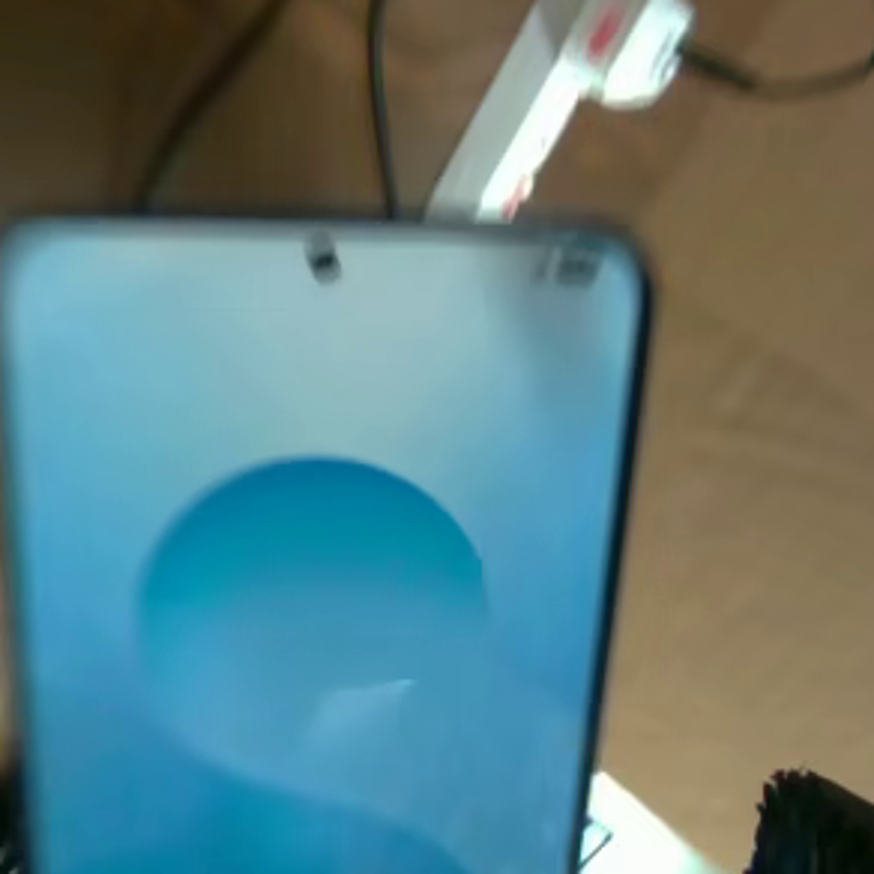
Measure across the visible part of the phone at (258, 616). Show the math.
Physical size ≈ 6.9 cm
Endpoints: (13, 616), (609, 616)
Size in pixels = 609 − 13 = 596 px
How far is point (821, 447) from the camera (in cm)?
78.8
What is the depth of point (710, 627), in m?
0.861
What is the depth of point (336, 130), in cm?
36.7
